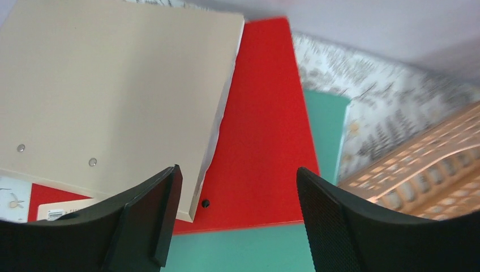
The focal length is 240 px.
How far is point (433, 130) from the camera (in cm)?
31.0
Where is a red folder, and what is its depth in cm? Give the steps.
Position in the image: (265, 141)
Edges: (221, 123), (315, 155)
Span in the image = √((315 − 221)² + (155 − 123)²) = 99 px
Actual span ≈ 9.8 cm
Depth = focal length × actual span / span in the image = 240 × 9.8 / 99 = 23.8 cm
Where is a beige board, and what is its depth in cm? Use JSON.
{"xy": [117, 67], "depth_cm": 26.9}
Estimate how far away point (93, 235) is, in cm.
6.1
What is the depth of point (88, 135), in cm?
24.5
